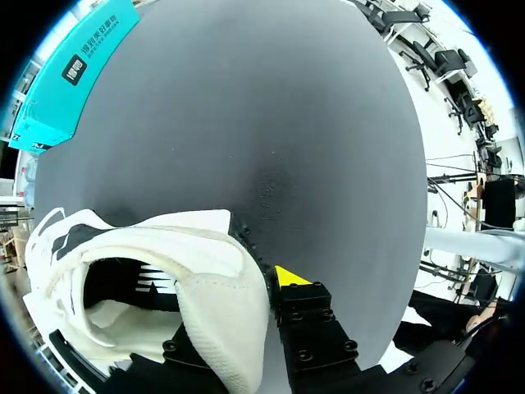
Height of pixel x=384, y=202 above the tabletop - 0.0 centimeters
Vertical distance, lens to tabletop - 19.1 centimeters
